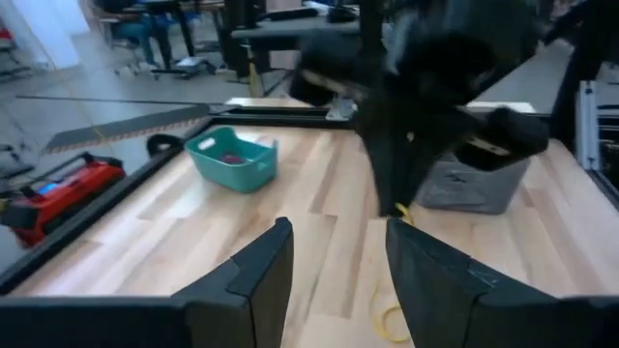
Question: Estimate depth: the spot at pixel (586, 124). Write numbers in words.
Answer: Fifty-one centimetres

Question: Give me the depth of the spot at pixel (14, 159). Write numbers in words.
Answer: Two hundred sixty-four centimetres

Question: What's the camera depth reading for the spot at pixel (566, 246)? Write numbers in words.
Answer: Thirty-seven centimetres

Question: i need the depth for the spot at pixel (114, 57)
Write numbers in words.
Answer: Four hundred eighty-one centimetres

Question: I want to know how far the spot at pixel (243, 20) is from the spot at pixel (566, 246). Write numbers in words.
Answer: One hundred six centimetres

Question: The spot at pixel (14, 159) and the spot at pixel (586, 124): distance? Write numbers in words.
Answer: Three hundred sixty-seven centimetres

